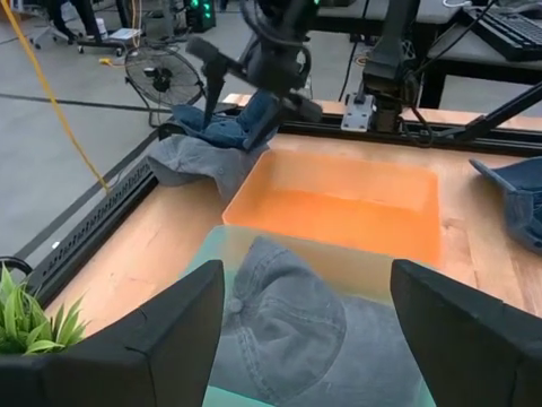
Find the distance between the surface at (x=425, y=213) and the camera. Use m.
0.537 metres
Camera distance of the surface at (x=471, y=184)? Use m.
0.593 metres
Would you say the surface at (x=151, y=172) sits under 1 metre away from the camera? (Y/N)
Y
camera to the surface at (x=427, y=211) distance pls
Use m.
0.536 metres
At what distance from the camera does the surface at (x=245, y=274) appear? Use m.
0.401 metres
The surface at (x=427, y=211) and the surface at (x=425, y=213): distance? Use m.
0.004 metres
